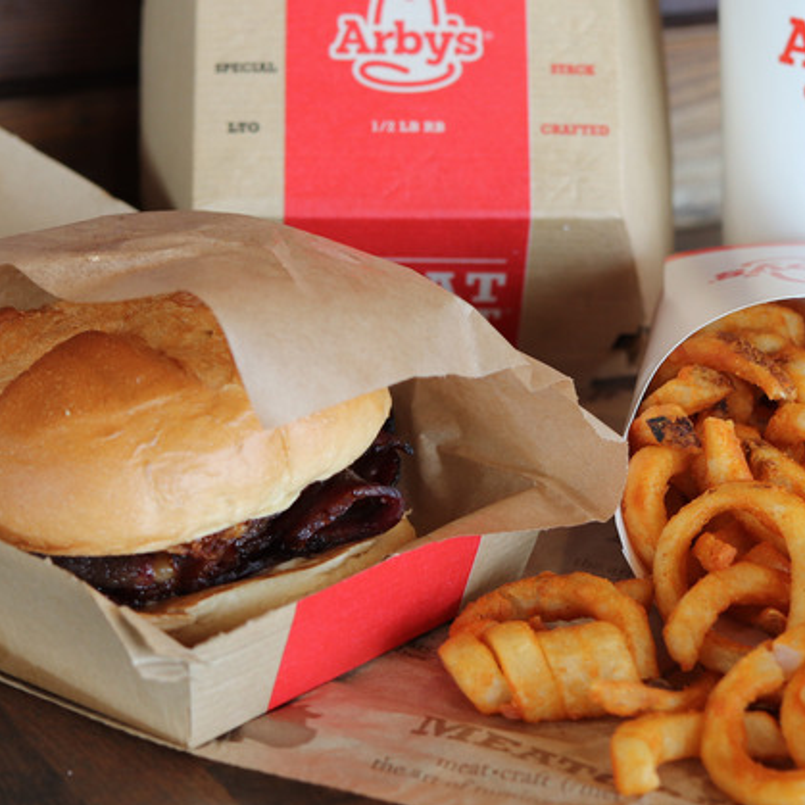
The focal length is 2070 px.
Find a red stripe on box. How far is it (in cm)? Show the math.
Position in the image: (373, 613)
Edge pixels: (273, 684), (479, 546)
Size in pixels = √((479 − 273)² + (684 − 546)²) = 248 px
Physical size ≈ 5.2 cm
Depth = focal length × physical size ÷ size in pixels = 2070 × 5.2 ÷ 248 = 43.4 cm
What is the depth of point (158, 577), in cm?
42.3
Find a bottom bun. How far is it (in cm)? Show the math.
Position in the image: (269, 588)
Edge pixels: (158, 627), (415, 535)
Size in pixels = √((415 − 158)² + (627 − 535)²) = 273 px
Physical size ≈ 5.6 cm
Depth = focal length × physical size ÷ size in pixels = 2070 × 5.6 ÷ 273 = 42.5 cm
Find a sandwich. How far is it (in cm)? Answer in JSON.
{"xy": [148, 462], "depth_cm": 41.1}
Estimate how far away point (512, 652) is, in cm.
41.3
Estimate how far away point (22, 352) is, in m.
0.437
